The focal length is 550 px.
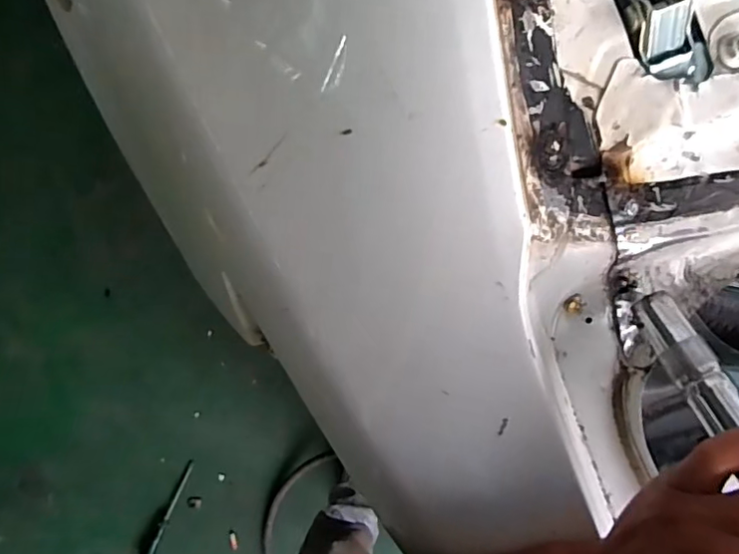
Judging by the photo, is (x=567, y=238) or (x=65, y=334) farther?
(x=65, y=334)

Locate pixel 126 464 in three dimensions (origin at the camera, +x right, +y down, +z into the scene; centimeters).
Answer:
(-60.7, 47.1, 138.3)

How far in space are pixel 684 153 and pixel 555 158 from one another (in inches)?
2.51

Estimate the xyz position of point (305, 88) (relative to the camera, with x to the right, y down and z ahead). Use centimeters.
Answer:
(-3.2, -9.6, 28.7)

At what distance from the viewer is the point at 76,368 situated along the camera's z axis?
1.415m

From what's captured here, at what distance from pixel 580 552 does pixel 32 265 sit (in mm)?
1498

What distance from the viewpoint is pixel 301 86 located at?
288 mm

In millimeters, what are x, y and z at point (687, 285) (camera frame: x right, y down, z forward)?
(177, 5, 304)

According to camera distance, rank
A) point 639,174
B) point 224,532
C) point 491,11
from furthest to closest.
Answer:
point 224,532 → point 639,174 → point 491,11

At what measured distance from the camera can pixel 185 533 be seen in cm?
137.3

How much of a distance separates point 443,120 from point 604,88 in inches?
3.10

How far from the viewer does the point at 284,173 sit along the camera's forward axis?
31.6 cm

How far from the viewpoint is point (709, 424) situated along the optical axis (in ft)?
0.840

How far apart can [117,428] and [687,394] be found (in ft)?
4.599

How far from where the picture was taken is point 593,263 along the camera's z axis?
0.939 ft

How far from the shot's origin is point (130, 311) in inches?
55.40

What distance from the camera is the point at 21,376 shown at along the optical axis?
1437 millimetres

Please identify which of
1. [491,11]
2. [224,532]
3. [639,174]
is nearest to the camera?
[491,11]

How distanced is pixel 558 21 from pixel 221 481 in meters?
1.365

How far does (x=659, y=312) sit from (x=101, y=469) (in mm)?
1447

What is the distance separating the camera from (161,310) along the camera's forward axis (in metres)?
1.398

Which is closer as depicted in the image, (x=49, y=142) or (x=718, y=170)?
(x=718, y=170)

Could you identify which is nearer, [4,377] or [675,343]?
[675,343]
